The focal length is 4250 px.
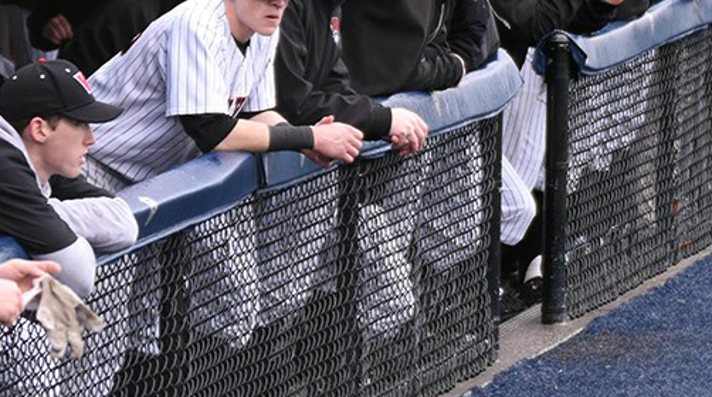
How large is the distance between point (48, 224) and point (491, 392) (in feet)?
14.8

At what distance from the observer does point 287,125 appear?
10544mm

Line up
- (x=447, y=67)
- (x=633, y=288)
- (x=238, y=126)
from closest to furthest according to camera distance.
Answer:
(x=238, y=126) → (x=447, y=67) → (x=633, y=288)

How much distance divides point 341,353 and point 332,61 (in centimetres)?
79

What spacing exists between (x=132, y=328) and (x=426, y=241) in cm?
301

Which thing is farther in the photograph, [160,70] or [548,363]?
[548,363]

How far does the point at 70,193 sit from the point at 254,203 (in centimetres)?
141

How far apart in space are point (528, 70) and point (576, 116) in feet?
1.34

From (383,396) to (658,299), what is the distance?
2896mm

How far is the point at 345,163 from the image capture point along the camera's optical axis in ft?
36.5

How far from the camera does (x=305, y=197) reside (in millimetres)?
10883

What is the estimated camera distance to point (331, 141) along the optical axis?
10.7 metres

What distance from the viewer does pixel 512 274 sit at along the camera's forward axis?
1493cm

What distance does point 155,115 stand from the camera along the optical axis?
10.5 metres

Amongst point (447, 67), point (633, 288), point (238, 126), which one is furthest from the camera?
point (633, 288)

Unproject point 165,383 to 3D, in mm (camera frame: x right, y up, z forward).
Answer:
(-434, -422, 9671)

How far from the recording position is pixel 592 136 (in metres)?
14.2

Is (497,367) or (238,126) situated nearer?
(238,126)

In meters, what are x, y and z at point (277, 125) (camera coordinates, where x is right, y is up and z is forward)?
(-0.19, 0.18, 10.51)

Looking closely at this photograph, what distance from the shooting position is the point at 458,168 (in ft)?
41.5

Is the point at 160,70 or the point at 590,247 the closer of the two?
the point at 160,70

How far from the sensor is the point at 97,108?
8.66 metres

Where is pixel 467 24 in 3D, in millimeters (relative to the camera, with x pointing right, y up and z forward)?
(336, 525, 12825)
